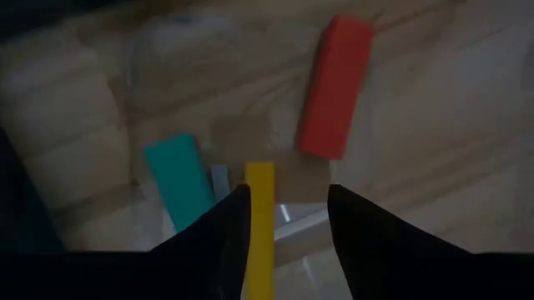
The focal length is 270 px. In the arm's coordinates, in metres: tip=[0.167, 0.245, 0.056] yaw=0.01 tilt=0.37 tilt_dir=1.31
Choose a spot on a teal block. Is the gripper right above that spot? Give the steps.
Teal block: pixel (178, 181)
Going straight down, the gripper lands at: (276, 184)
Offset right in the picture ≈ -0.055 m
Offset up in the picture ≈ 0.004 m
Picture right, in the arm's axes = (cos(yaw), sin(yaw)) = (cos(0.01), sin(0.01)) = (1.000, 0.010)
Picture up, in the arm's axes = (-sin(yaw), cos(yaw)) = (-0.010, 1.000)
Move = offset right × picture right + offset up × picture up = -0.055 × (1.000, 0.010) + 0.004 × (-0.010, 1.000) = (-0.055, 0.003) m
New position = tip + move = (0.167, 0.245) + (-0.055, 0.003) = (0.112, 0.248) m
Distance to move = √((-0.055)² + 0.003²) = 0.055 m
Lined up (within 0.02 m)? 0.055 ≥ 0.02, so no
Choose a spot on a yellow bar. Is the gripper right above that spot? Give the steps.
Yellow bar: pixel (259, 225)
Going straight down, the gripper lands at: (276, 184)
Offset right in the picture ≈ -0.012 m
Offset up in the picture ≈ -0.017 m
Picture right, in the arm's axes = (cos(yaw), sin(yaw)) = (cos(0.01), sin(0.01)) = (1.000, 0.010)
Picture up, in the arm's axes = (-sin(yaw), cos(yaw)) = (-0.010, 1.000)
Move = offset right × picture right + offset up × picture up = -0.012 × (1.000, 0.010) + (-0.017) × (-0.010, 1.000) = (-0.012, -0.017) m
New position = tip + move = (0.167, 0.245) + (-0.012, -0.017) = (0.155, 0.228) m
Distance to move = √((-0.012)² + (-0.017)²) = 0.021 m
Lined up (within 0.02 m)? 0.021 ≥ 0.02, so no
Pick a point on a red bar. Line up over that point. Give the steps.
Red bar: pixel (335, 87)
Going straight down, the gripper lands at: (276, 184)
Offset right in the picture ≈ 0.032 m
Offset up in the picture ≈ 0.055 m
Picture right, in the arm's axes = (cos(yaw), sin(yaw)) = (cos(0.01), sin(0.01)) = (1.000, 0.010)
Picture up, in the arm's axes = (-sin(yaw), cos(yaw)) = (-0.010, 1.000)
Move = offset right × picture right + offset up × picture up = 0.032 × (1.000, 0.010) + 0.055 × (-0.010, 1.000) = (0.031, 0.055) m
New position = tip + move = (0.167, 0.245) + (0.031, 0.055) = (0.198, 0.300) m
Distance to move = √(0.031² + 0.055²) = 0.063 m
Lined up before moving (within 0.02 m)? 0.063 ≥ 0.02, so no
